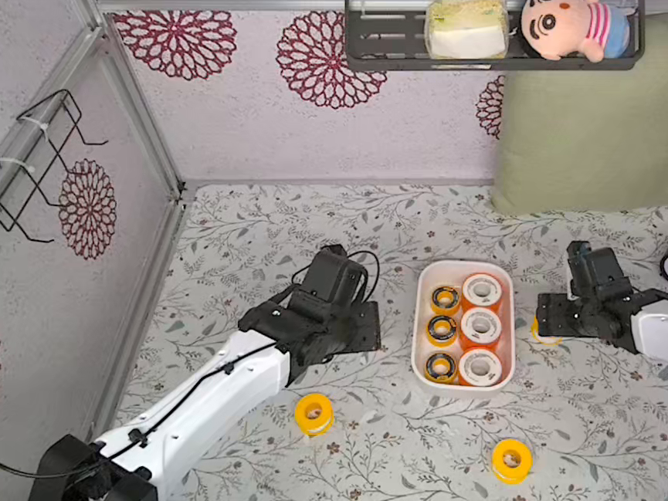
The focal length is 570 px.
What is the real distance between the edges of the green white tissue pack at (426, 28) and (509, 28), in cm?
13.2
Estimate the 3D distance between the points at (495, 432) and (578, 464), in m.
0.131
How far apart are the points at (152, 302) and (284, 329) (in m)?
0.606
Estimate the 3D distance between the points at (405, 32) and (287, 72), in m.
0.264
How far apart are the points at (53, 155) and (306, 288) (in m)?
0.462
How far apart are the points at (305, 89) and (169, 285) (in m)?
0.454
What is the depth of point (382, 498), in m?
0.835
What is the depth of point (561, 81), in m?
0.953
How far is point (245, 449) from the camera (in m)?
0.877
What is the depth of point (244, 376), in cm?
53.2
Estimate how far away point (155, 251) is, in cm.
118.5
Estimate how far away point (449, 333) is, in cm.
98.7
